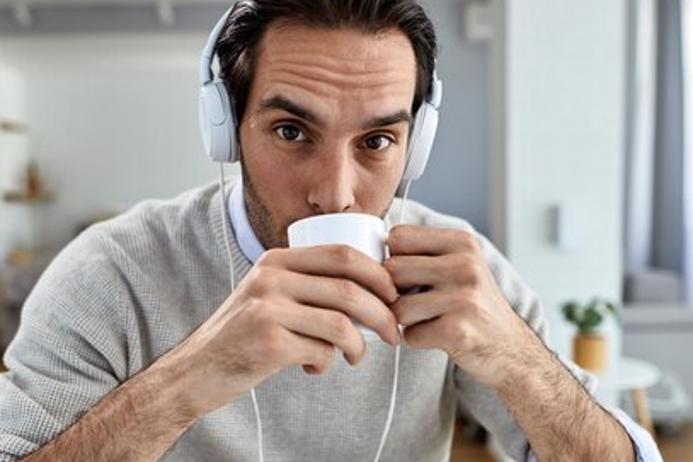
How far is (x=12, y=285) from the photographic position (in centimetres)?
546

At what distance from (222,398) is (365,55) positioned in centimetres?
43

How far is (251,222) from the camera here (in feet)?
3.44

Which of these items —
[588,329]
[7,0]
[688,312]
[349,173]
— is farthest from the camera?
[7,0]

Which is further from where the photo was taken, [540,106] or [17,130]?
[17,130]

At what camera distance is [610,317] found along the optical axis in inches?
134

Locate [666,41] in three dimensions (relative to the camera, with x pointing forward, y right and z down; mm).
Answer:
(4896, 1845, -1086)

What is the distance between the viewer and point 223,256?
3.45 feet

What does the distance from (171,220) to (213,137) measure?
6.3 inches

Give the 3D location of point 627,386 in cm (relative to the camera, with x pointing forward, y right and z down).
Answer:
(306, 104, 57)

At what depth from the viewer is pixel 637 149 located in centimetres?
541

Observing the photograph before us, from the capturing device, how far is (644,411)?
3.27 meters

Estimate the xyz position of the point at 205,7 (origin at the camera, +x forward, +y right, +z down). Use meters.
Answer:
(6.59, -1.12, -1.76)

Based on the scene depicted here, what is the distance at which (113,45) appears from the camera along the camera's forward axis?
671 cm

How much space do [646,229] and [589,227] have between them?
2150mm

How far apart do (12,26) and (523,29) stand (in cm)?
460

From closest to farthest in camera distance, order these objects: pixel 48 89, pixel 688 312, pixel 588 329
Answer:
pixel 588 329 < pixel 688 312 < pixel 48 89

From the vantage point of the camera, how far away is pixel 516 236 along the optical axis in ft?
10.8

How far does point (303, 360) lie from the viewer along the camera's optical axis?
696 mm

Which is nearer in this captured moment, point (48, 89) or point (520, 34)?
point (520, 34)

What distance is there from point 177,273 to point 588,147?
8.49ft

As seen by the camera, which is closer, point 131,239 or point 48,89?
point 131,239

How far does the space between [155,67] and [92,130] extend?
0.81m
